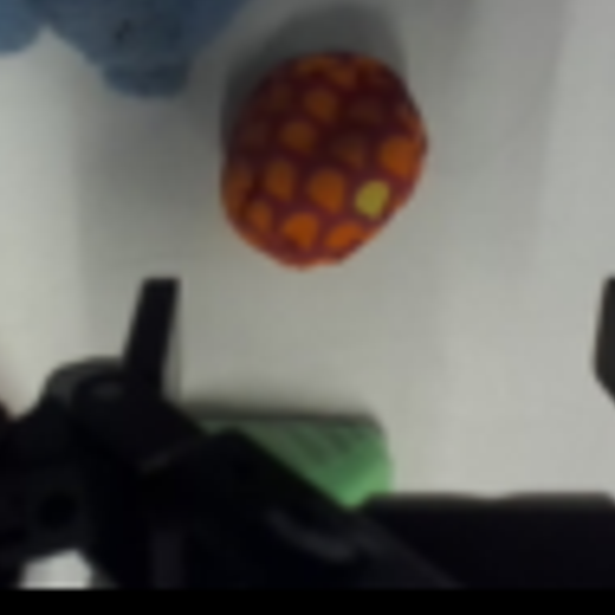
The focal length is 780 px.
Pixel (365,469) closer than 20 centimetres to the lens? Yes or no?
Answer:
No
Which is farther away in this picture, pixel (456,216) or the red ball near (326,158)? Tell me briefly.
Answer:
That would be pixel (456,216).
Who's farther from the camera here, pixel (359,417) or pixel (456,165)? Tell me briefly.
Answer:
That's pixel (359,417).
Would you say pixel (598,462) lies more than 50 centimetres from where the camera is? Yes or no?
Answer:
No
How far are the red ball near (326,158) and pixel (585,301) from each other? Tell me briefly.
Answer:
I get 13.9 centimetres.
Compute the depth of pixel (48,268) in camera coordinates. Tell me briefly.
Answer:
Roughly 27.1 centimetres.
